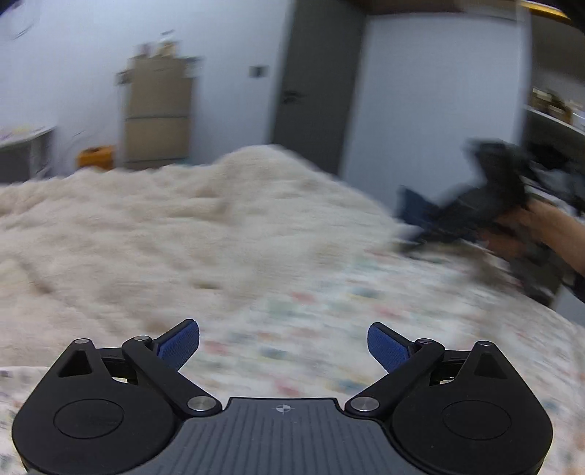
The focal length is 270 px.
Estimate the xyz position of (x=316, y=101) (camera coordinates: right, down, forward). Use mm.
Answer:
(264, -1387, 2076)

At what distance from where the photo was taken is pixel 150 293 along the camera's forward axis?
1.033 ft

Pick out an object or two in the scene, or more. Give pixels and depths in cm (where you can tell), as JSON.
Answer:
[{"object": "cream blanket", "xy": [146, 227], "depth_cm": 53.6}, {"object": "orange box", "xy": [95, 157], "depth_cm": 119.5}, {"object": "grey door", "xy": [314, 91], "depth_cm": 202.1}, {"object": "printed cloth", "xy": [329, 311]}]

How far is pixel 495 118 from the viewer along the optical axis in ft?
4.297

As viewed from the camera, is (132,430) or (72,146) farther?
(72,146)

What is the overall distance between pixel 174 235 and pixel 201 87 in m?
1.619

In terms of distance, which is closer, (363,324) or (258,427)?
(258,427)

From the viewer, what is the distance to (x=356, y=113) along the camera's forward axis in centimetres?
247.6

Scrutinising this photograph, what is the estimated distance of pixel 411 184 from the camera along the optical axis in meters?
2.122

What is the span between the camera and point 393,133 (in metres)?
2.167

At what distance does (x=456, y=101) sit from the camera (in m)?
1.550

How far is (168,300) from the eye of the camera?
314 mm

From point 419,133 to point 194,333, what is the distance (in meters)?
2.426

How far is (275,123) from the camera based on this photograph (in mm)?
2018

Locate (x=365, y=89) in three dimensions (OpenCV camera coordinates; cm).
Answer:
(81.4, -176.1, 231.9)

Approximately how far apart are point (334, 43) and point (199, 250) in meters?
2.384

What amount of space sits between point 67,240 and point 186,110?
43.68 inches

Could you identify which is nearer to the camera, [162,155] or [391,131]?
[162,155]
